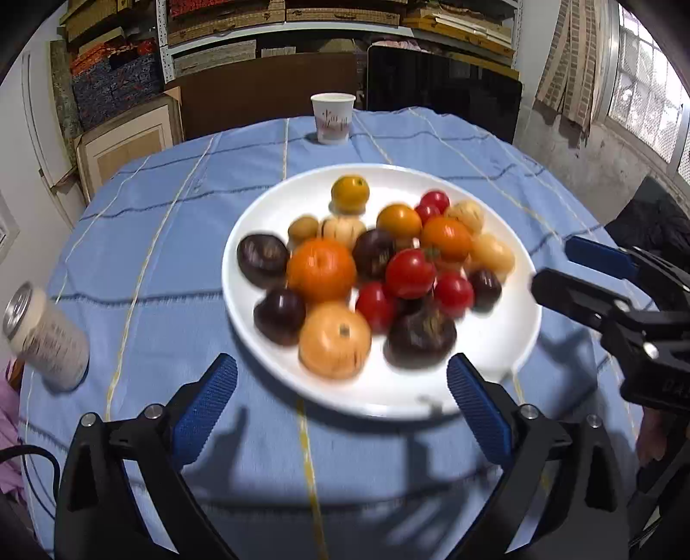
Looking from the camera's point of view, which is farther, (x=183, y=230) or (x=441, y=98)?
(x=441, y=98)

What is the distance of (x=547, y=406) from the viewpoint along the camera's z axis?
144mm

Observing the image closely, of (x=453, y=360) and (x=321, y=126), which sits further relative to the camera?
(x=321, y=126)

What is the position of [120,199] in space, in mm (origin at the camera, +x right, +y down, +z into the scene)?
(-366, -141, 310)

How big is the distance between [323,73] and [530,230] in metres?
1.16

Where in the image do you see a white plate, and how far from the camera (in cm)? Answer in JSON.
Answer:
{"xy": [496, 345], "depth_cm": 16.5}

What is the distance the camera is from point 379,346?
0.568 feet

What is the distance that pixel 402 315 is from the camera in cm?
16.4

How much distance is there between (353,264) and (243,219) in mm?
104

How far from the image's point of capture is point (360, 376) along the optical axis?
0.513 ft

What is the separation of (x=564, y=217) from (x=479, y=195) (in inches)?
6.36

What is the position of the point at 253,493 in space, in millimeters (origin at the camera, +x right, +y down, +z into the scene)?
(-52, 124, 115)

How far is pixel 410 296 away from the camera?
0.16 metres

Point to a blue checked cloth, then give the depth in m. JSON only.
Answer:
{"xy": [388, 142], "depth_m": 0.418}

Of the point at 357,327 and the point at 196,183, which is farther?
the point at 196,183

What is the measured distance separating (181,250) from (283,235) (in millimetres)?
115

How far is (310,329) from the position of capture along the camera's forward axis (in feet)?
0.47

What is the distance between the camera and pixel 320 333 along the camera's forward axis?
142 millimetres

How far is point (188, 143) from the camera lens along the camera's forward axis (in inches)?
17.70
